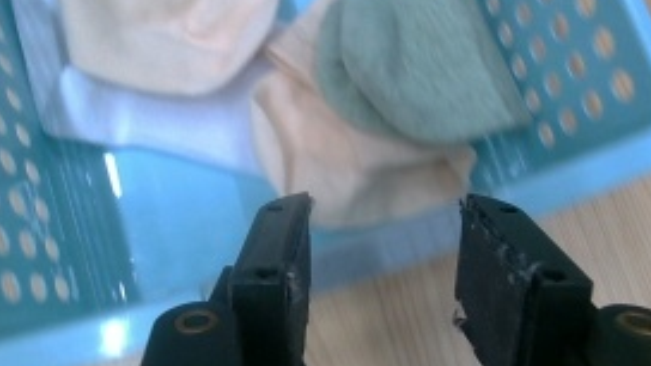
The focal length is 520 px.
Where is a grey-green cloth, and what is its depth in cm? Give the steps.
Pixel: (415, 77)
Opposite edges: (318, 85), (491, 38)
Span in the image = sqrt((491 - 318)^2 + (85 - 38)^2) = 179 px
Actual span: about 7.2 cm
Depth = focal length * actual span / span in the image = 520 * 7.2 / 179 = 20.9 cm
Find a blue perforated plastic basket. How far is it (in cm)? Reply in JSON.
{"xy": [65, 235], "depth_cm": 20.0}
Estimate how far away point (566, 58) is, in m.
0.183
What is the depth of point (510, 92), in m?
0.200
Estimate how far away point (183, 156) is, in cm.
21.4
